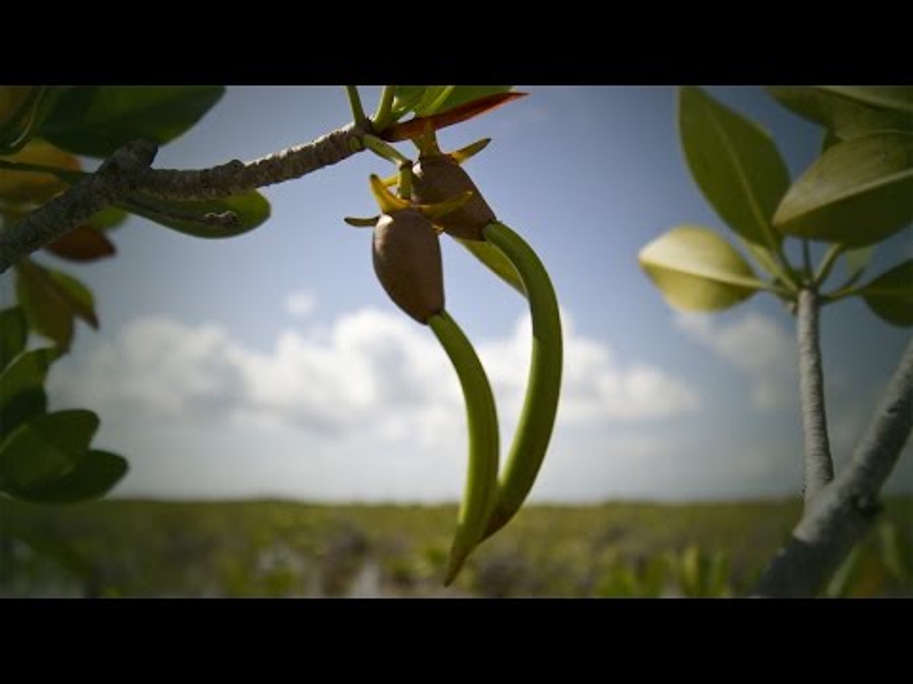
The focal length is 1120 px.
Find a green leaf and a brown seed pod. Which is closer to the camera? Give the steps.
Green leaf: pixel (124, 114), depth ≈ 46.3 cm
Brown seed pod: pixel (409, 263), depth ≈ 31.6 cm
Compare the depths: 31.6 < 46.3
Closer to the camera: brown seed pod
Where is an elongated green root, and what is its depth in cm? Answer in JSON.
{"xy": [537, 377], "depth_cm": 28.7}
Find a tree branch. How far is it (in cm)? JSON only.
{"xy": [255, 168], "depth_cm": 36.2}
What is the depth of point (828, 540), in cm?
24.8
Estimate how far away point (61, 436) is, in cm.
43.3
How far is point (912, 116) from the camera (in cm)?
41.0
